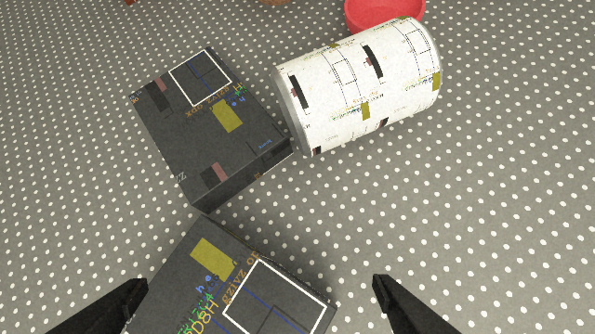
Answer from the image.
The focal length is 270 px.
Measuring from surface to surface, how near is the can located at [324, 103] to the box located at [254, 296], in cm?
7.6
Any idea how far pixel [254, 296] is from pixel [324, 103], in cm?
12.8
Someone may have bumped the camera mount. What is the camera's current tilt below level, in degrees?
65
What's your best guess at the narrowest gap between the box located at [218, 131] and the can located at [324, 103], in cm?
0.5
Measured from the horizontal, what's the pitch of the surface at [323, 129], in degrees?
63
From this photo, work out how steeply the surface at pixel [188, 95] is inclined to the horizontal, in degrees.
0
